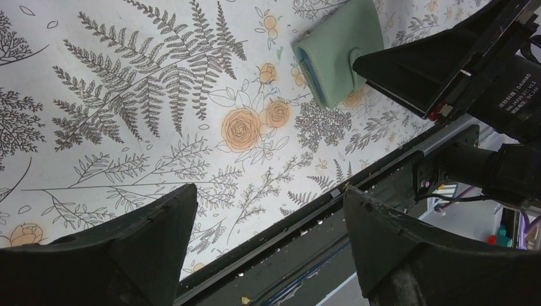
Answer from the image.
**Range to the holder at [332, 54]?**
10.5 inches

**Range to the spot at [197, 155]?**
9.2 inches

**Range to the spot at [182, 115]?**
8.7 inches

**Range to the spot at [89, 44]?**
7.0 inches

